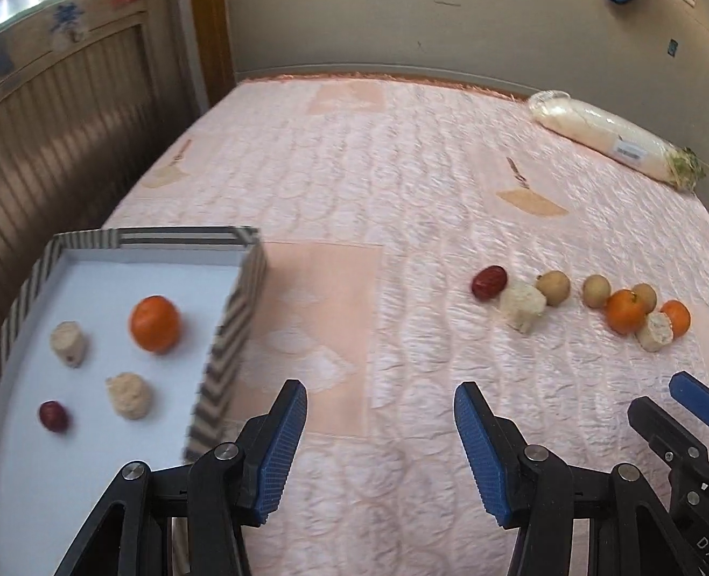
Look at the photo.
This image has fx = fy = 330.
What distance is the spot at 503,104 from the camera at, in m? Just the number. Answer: 0.444
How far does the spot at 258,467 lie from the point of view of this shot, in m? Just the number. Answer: 0.069
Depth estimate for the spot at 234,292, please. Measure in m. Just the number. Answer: 0.166
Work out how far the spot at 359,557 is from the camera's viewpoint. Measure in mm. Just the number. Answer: 117
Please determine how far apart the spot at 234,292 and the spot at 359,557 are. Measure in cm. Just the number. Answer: 14.7
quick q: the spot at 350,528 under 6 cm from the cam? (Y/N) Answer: N
